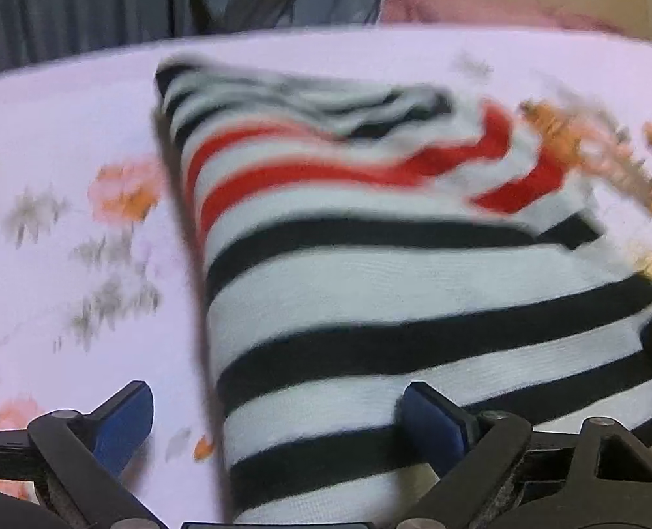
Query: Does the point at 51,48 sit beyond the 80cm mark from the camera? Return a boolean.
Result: True
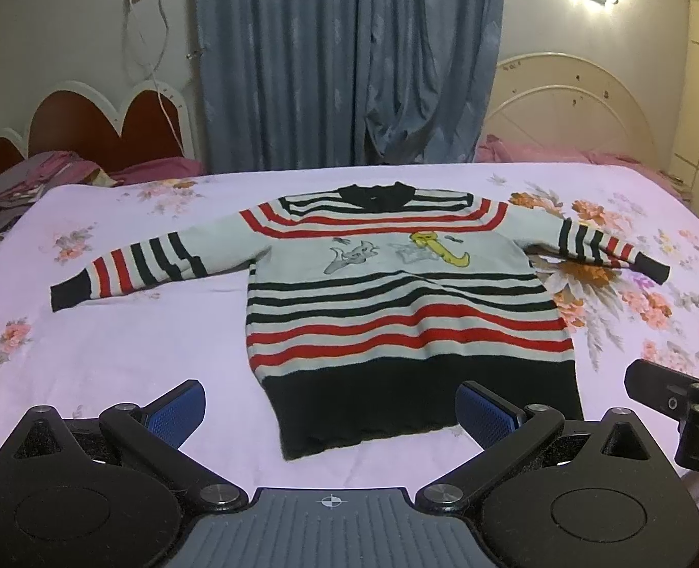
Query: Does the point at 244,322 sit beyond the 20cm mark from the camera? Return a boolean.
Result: True
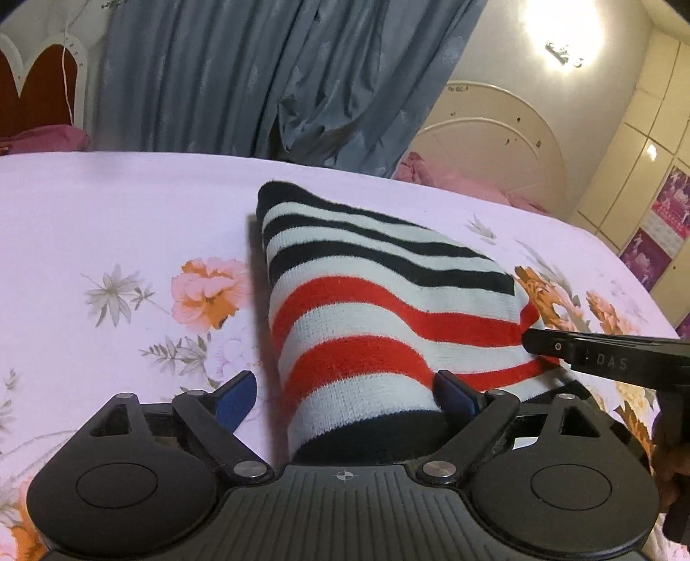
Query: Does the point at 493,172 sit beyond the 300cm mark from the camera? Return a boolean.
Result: False
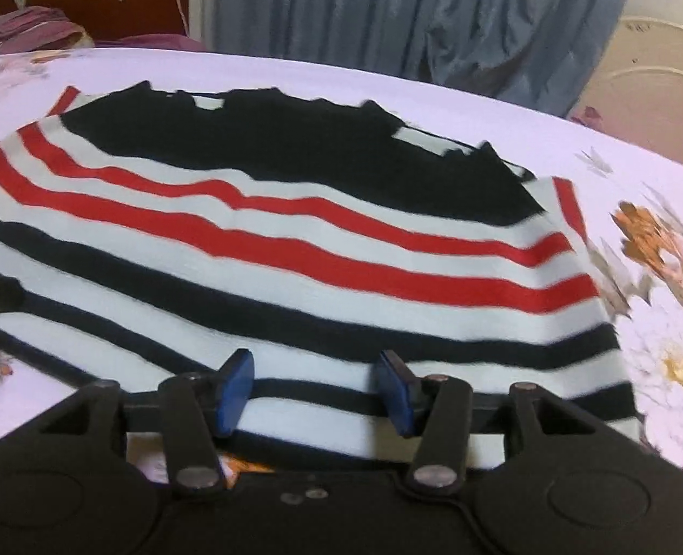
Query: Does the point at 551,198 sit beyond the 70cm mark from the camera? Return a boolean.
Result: False
